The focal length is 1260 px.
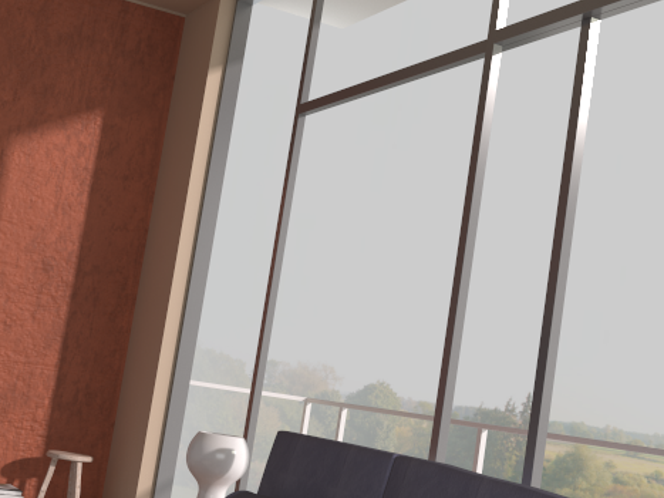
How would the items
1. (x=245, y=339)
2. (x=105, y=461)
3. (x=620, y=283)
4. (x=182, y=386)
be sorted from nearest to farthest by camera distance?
(x=182, y=386) → (x=105, y=461) → (x=620, y=283) → (x=245, y=339)

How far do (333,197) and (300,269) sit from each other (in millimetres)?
1526

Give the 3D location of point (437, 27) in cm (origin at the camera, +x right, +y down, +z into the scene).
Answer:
(204, -427, 2428)

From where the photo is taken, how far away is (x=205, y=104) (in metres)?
6.76

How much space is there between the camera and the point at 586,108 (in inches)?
153

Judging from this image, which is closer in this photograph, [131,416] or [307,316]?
[131,416]

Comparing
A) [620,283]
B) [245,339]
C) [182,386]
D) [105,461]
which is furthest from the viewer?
[245,339]

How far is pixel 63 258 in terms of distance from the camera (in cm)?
698

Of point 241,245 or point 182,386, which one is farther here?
point 241,245

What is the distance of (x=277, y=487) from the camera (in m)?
4.16

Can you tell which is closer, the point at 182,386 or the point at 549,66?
the point at 182,386

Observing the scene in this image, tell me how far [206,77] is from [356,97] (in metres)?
1.60

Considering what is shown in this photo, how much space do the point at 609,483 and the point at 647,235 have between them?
4.51 m

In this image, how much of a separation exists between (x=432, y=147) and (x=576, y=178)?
20.2 m

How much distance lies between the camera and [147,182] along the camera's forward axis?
23.6ft

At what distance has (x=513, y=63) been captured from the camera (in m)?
23.8

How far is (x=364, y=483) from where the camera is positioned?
367 centimetres

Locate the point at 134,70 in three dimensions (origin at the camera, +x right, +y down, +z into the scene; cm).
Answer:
(-112, -101, 720)

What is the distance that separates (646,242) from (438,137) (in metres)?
4.36

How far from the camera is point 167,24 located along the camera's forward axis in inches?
287

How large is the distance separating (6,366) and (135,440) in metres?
0.82

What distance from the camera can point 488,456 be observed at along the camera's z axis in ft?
74.8

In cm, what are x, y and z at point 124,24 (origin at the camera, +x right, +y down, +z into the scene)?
(-117, -127, 718)
